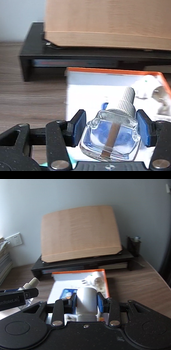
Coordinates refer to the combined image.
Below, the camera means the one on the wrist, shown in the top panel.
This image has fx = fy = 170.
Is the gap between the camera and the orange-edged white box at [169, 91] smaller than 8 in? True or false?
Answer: false
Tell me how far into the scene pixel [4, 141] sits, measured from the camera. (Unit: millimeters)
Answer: 86 mm
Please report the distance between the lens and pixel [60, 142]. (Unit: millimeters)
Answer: 84 mm
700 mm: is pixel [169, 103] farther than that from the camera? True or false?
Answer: false
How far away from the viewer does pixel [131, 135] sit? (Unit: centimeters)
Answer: 12.8 cm
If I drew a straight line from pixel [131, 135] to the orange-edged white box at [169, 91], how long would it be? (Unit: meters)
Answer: 0.269 m
